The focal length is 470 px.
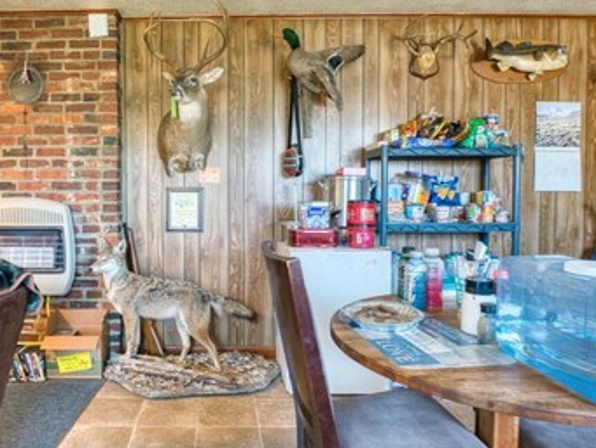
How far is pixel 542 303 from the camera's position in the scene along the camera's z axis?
5.37 feet

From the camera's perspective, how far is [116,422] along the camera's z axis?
230 cm

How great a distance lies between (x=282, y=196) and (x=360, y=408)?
6.52ft

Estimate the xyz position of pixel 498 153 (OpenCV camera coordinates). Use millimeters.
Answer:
(1146, -427, 3082)

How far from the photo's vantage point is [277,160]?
3338mm

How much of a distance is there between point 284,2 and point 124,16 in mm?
1098

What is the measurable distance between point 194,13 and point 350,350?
2.64 meters

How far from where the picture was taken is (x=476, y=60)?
3567 mm

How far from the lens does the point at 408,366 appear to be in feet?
4.15

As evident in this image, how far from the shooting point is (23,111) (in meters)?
2.91

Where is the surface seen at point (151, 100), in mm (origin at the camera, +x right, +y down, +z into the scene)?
(-1046, -872, 3161)

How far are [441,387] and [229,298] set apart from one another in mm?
2263

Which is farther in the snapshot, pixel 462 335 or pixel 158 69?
pixel 158 69

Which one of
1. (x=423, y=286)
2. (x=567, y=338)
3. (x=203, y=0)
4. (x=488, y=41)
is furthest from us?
(x=488, y=41)

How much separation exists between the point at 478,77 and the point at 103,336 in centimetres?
316

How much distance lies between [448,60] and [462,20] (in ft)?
0.93

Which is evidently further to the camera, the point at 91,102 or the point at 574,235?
the point at 574,235

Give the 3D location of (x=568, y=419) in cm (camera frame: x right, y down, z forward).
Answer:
(53, 39, 109)

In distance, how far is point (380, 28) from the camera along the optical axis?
3.43m

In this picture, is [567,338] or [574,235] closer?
[567,338]

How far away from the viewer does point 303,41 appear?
10.9 feet

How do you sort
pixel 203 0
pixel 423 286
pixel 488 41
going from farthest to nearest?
pixel 488 41 → pixel 203 0 → pixel 423 286

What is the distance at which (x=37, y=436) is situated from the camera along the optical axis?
2099mm
